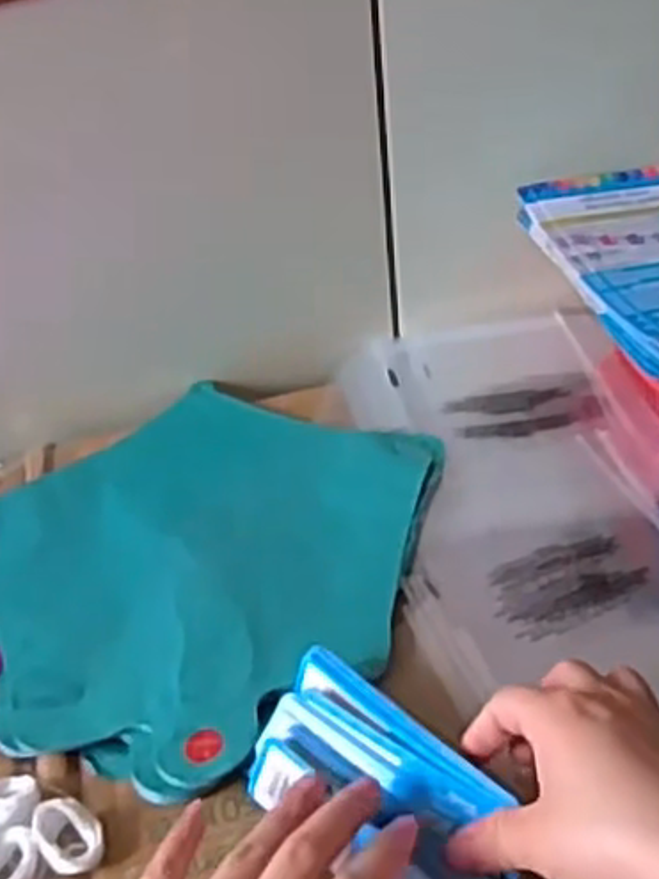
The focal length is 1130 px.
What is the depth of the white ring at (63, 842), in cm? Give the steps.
Opposite edges: (68, 797), (68, 878)
Physical span ≈ 3.1 cm
Apparent span = 878 − 797 = 81 px
Distance = focal length × physical span / apparent span = 1130 × 3.1 / 81 = 43.2 cm
